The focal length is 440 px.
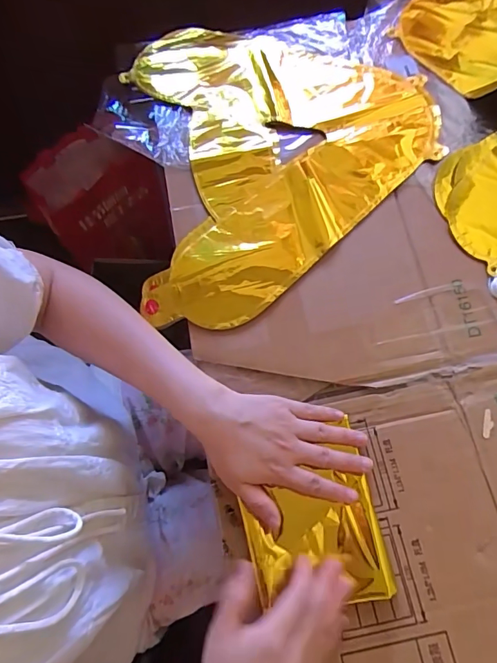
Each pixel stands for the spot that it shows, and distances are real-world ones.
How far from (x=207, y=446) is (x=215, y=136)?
0.361 m

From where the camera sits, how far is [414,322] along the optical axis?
1.480 ft

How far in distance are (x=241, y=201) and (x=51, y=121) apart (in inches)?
32.74

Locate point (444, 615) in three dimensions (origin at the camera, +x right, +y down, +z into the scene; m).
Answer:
(0.165, 0.239, 0.372)

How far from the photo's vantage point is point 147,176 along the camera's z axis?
107.4cm

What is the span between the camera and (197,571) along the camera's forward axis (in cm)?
50.2

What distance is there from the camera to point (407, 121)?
0.522 meters

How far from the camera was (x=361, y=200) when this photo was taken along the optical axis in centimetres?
49.3

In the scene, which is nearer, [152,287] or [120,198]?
[152,287]

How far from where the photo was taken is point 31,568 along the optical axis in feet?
0.896

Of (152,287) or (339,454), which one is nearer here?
(339,454)

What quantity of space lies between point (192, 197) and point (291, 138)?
5.45 inches

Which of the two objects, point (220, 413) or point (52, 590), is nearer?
point (52, 590)

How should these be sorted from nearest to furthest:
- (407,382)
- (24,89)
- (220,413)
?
1. (220,413)
2. (407,382)
3. (24,89)

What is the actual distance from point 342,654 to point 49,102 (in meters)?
1.174

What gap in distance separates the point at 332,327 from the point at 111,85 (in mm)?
428

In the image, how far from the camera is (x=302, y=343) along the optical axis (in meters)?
0.448

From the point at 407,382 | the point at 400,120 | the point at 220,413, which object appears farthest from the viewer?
the point at 400,120

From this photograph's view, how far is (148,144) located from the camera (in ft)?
1.687

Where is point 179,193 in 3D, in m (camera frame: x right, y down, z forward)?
(-0.079, -0.158, 0.507)

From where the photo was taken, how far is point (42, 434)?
30.1 cm

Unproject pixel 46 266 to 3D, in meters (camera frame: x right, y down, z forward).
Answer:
(-0.187, -0.061, 0.410)

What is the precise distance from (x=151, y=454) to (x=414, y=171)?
483mm
